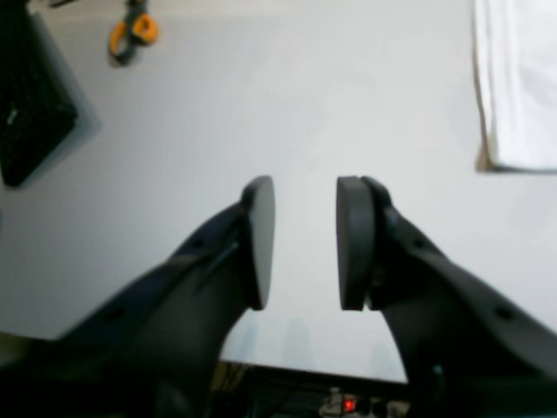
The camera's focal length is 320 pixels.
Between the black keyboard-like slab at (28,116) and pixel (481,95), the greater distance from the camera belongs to the black keyboard-like slab at (28,116).
